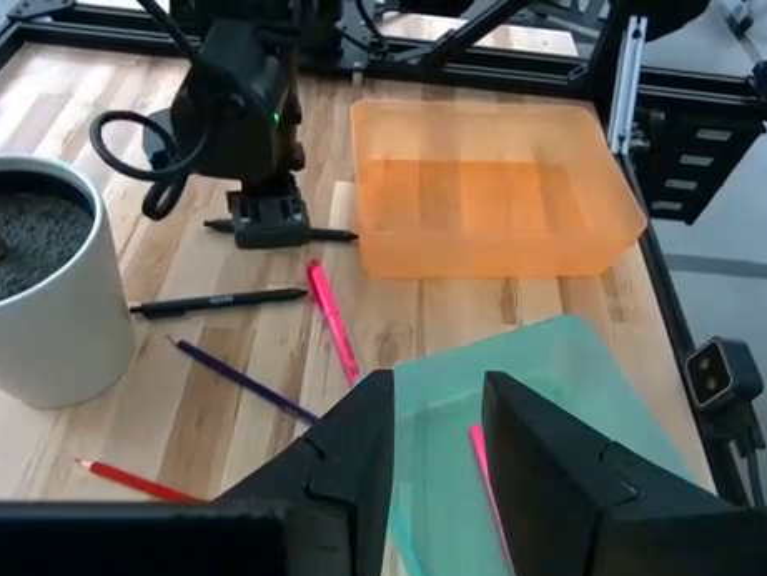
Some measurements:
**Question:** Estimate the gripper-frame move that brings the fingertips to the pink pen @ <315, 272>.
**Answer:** Measured from the fingertips in the gripper's own frame, the pink pen @ <315, 272> lies 85 mm left, 82 mm down and 365 mm forward.

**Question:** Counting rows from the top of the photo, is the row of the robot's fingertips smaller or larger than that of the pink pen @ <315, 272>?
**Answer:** The row number is larger for the robot's fingertips.

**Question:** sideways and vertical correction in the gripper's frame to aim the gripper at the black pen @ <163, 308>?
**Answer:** The in-plane displacement from the gripper axis to the black pen @ <163, 308> amounts to 205 mm left and 100 mm down.

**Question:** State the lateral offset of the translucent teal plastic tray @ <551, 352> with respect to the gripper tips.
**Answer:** The side-to-side move that centers the gripper on the translucent teal plastic tray @ <551, 352> is 110 mm right.

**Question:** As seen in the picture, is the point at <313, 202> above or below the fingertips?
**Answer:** The point at <313, 202> appears above the fingertips in the picture.

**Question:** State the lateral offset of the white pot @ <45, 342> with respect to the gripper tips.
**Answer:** The side-to-side move that centers the gripper on the white pot @ <45, 342> is 221 mm left.

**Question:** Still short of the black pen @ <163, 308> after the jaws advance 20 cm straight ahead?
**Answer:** yes

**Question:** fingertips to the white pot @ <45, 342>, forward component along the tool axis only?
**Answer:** The forward offset of the white pot @ <45, 342> from the gripper's fingertips along the gripper's axis is 194 mm.

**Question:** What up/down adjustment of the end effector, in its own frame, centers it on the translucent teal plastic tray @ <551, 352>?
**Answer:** The gripper's vertical error to the translucent teal plastic tray @ <551, 352>, expressed in its own frame, is 125 mm down.

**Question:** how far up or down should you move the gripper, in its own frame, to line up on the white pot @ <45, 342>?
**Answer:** The up/down offset of the white pot @ <45, 342> from the tool axis, in the gripper's own frame, is 75 mm down.

